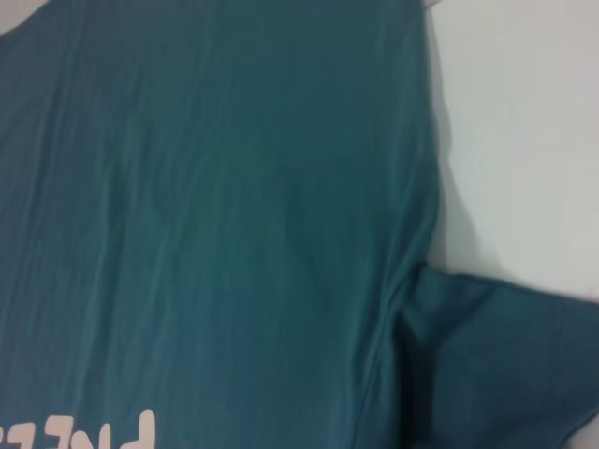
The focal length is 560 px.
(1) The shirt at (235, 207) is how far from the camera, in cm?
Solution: 33.5 cm from the camera.
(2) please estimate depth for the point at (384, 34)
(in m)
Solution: Approximately 0.317 m.
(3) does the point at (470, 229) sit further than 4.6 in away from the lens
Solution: Yes
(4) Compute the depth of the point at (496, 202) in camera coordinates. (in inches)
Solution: About 9.5 in.
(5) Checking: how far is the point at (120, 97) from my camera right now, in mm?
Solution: Depth: 462 mm.
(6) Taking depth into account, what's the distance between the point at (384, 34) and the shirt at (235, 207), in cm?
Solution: Estimated: 12.9 cm.
